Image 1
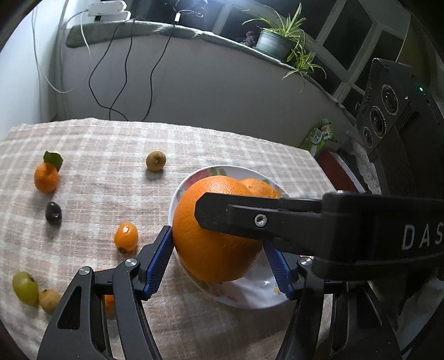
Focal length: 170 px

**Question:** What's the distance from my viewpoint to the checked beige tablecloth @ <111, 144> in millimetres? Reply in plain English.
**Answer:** Roughly 220 millimeters from the viewpoint.

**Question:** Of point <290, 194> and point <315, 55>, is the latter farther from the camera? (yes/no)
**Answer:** Yes

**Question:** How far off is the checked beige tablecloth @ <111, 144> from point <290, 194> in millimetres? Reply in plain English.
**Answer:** Roughly 315 millimeters in a straight line.

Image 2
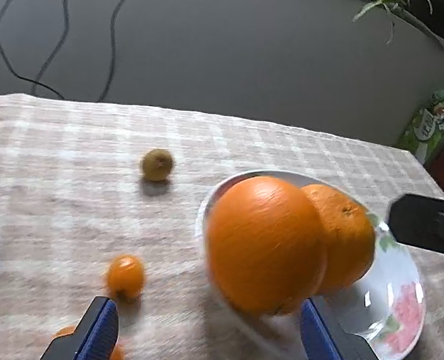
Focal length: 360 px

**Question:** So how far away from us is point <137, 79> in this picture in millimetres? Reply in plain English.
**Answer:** I'd say 644 millimeters.

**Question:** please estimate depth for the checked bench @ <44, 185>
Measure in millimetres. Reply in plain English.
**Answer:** The checked bench @ <44, 185> sits about 247 millimeters away.

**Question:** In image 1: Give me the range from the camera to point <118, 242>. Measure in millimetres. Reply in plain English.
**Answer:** It's roughly 130 millimeters from the lens.

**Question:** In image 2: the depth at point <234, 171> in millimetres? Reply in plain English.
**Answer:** Its depth is about 334 millimeters.

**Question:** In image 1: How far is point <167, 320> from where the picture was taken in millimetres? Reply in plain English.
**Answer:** Looks like 112 millimeters.

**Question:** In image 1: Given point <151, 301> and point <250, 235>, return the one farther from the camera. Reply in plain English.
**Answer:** point <151, 301>

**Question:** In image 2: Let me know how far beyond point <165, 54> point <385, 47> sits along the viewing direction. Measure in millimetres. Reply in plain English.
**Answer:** About 111 millimeters.

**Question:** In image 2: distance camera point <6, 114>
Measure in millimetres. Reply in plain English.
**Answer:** Roughly 295 millimeters.

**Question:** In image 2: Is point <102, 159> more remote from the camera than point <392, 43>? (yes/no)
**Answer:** No

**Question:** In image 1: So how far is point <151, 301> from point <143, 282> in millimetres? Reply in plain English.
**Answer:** It comes to 84 millimeters.

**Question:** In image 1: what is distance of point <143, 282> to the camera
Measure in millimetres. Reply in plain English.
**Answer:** It's roughly 65 millimeters from the lens.

